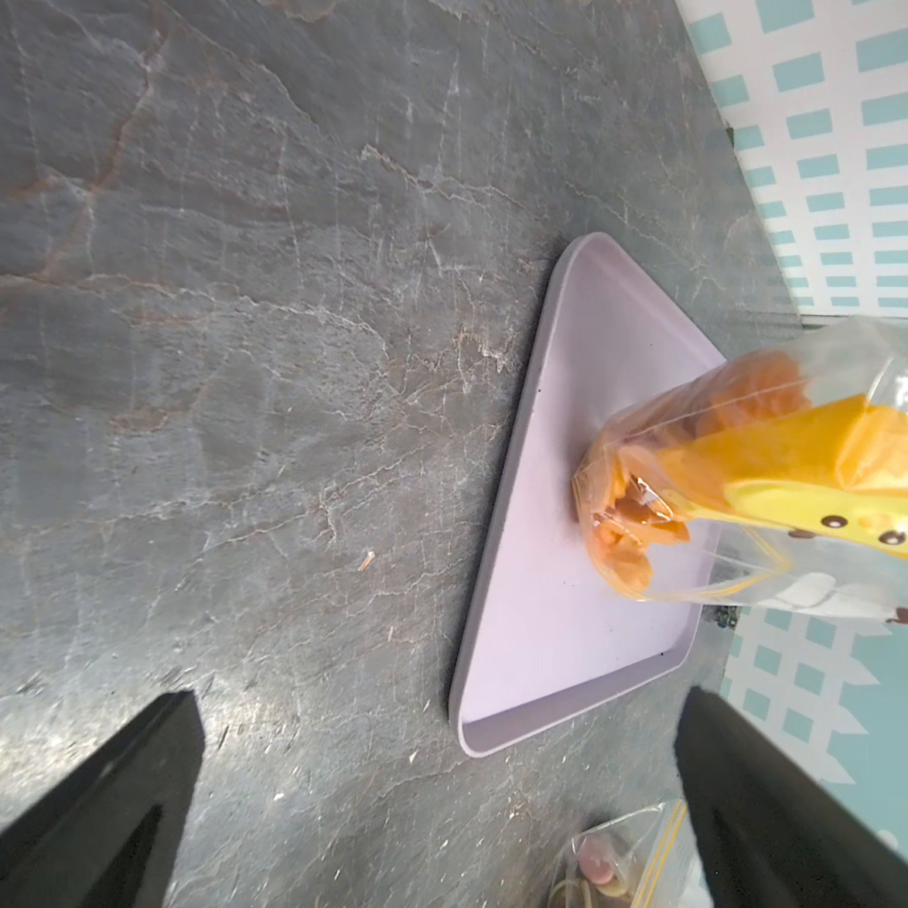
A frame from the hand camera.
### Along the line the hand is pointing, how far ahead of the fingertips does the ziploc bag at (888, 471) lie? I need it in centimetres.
About 8 centimetres

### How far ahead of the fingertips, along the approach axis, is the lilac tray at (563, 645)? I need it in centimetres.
About 19 centimetres

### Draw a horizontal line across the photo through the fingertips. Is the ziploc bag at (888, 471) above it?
Yes

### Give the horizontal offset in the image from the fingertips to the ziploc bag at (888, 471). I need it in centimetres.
Right 15 centimetres

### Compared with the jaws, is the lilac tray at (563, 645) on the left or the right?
Right

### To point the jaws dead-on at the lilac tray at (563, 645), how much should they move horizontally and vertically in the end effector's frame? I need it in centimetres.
Right 9 centimetres; down 19 centimetres

